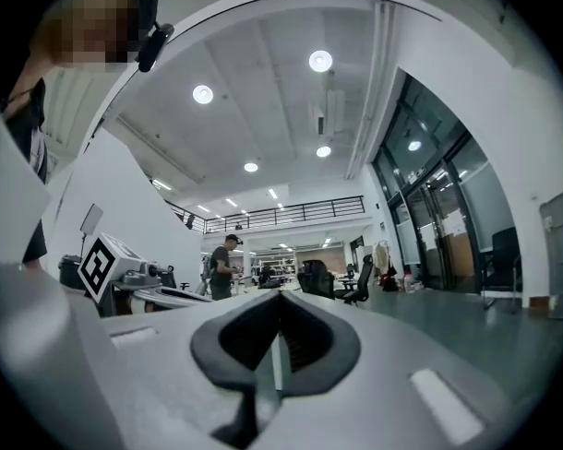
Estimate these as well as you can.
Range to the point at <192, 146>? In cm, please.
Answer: 500.4 cm
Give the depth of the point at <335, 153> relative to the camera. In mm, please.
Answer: 5449 mm
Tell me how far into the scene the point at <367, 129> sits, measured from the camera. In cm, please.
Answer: 348.5 cm
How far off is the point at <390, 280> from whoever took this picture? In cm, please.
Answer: 331.1 cm
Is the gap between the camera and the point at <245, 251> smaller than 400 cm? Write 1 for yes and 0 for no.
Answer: 0
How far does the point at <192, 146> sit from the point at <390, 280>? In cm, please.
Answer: 893.1 cm
